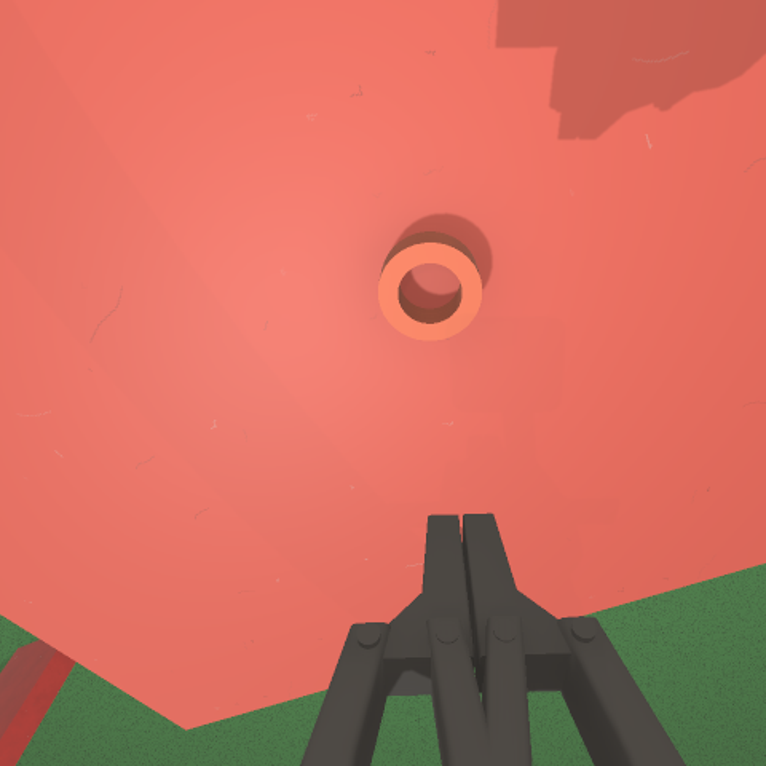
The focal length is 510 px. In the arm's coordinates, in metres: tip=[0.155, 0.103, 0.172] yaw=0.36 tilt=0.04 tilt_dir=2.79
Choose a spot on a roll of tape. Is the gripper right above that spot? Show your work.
Roll of tape: at (439, 316)
Where the gripper would land: (442, 289)
Gap right in the image ≈ -0.002 m
Gap up in the image ≈ -0.010 m
Image right, in the arm's axes = (cos(yaw), sin(yaw)) = (cos(0.36), sin(0.36)) = (0.936, 0.352)
Image up, in the arm's axes = (-sin(yaw), cos(yaw)) = (-0.352, 0.936)
Move = gap right × image right + gap up × image up = -0.002 × (0.936, 0.352) + (-0.010) × (-0.352, 0.936) = (0.002, -0.010) m
Goal = tip + move = (0.155, 0.103) + (0.002, -0.010) = (0.157, 0.093) m
Distance to move = √(0.002² + (-0.010)²) = 0.010 m
Lined up (within 0.02 m)? 0.010 < 0.02, so yes
